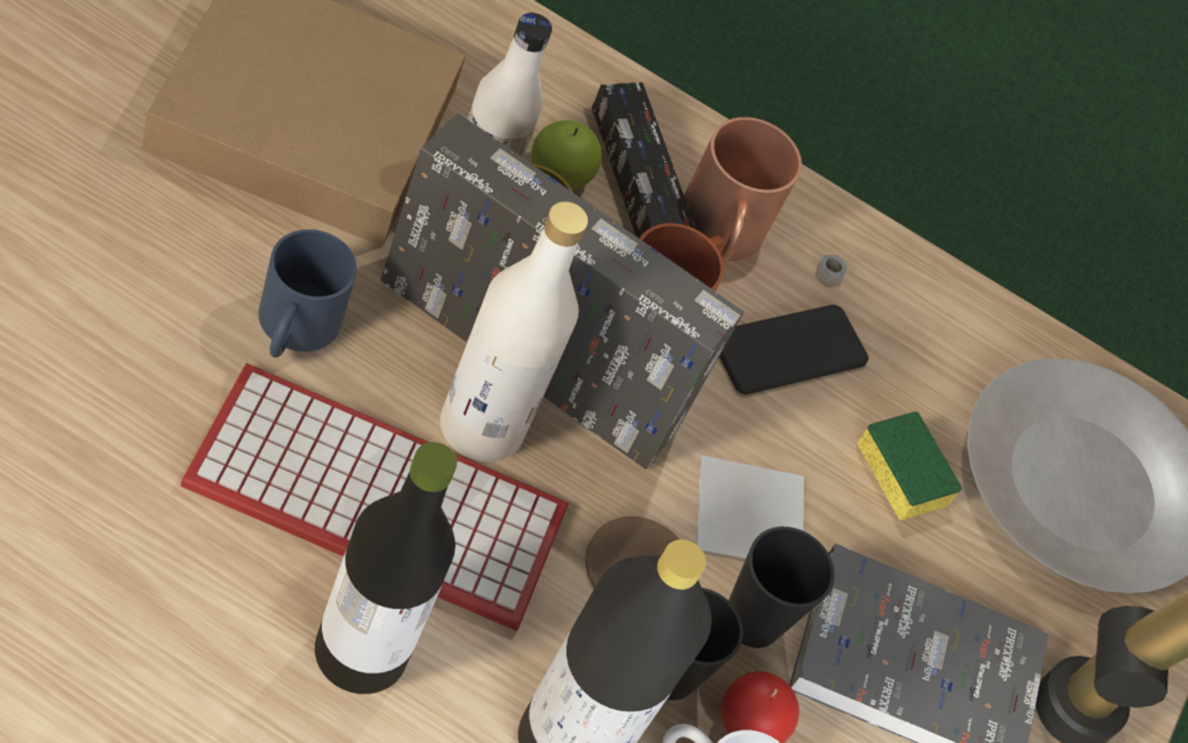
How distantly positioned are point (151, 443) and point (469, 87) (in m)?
0.52

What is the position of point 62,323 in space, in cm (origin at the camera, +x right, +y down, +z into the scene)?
(-45.1, -4.1, 174.2)

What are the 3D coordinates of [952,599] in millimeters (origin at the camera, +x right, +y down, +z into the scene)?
(313, 199, 1794)

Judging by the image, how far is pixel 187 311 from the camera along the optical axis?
5.844ft

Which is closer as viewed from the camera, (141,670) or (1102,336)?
(141,670)

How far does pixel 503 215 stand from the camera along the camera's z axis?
1697mm

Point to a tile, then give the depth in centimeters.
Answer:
[744, 504], 182.0 centimeters

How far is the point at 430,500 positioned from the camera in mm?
1423

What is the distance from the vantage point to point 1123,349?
2.89 meters

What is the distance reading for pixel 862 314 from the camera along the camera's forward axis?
1.98 metres

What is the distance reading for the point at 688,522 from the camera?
1.80m

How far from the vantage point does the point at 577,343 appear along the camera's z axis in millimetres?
1752

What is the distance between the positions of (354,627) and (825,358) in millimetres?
589

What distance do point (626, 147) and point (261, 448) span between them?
0.49m

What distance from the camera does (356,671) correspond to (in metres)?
1.60

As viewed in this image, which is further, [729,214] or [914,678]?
[729,214]

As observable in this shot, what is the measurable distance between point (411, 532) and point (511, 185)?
372mm

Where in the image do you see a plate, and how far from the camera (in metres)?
(1084, 473), 1.941 metres

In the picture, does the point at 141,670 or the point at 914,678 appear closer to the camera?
the point at 141,670
